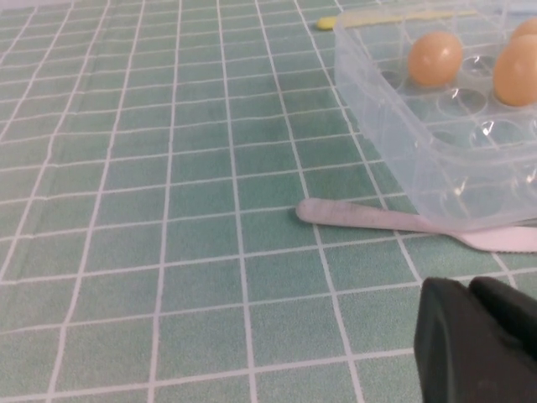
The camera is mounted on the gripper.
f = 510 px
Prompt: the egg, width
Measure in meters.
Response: 0.043 metres

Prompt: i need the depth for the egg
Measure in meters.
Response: 0.418 metres

